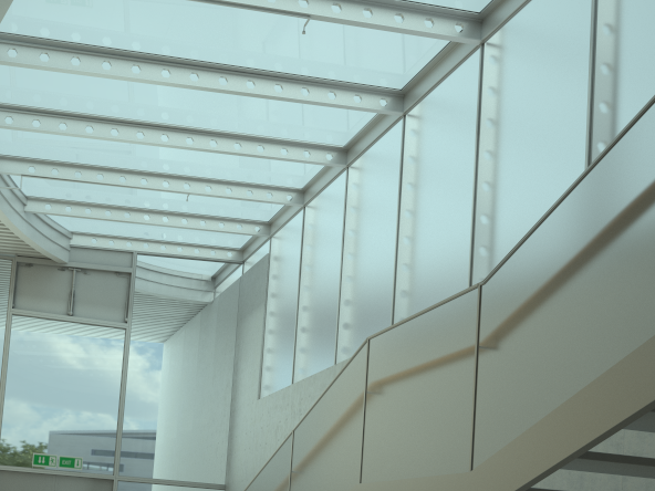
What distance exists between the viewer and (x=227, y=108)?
1132 centimetres

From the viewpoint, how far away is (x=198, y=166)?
1310cm

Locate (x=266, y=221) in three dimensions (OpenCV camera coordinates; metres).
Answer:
(-1.00, -0.35, 15.55)

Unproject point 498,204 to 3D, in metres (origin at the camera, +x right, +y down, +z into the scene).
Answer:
(1.46, -0.32, 8.51)

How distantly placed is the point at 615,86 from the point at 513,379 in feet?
10.8

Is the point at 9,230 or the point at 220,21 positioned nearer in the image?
the point at 220,21

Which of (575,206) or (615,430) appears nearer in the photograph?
(615,430)

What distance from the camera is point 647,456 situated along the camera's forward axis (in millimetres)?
5909

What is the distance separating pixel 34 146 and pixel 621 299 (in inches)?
388

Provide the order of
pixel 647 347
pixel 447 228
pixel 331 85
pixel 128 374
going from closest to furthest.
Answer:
pixel 647 347 < pixel 447 228 < pixel 331 85 < pixel 128 374

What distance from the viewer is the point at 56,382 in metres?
15.4

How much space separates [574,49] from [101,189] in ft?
26.5

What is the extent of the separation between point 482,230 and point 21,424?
9491 mm

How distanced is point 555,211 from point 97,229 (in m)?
12.4

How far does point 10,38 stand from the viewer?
959 cm

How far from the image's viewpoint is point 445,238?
939 cm

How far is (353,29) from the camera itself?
378 inches

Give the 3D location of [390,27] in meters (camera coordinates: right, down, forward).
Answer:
(0.54, -1.88, 9.10)

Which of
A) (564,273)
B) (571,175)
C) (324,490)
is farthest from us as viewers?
(571,175)

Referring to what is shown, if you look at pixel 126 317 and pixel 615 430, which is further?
pixel 126 317

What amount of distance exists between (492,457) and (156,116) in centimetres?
786

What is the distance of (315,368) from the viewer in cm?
1238

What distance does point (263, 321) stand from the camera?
15.2 metres
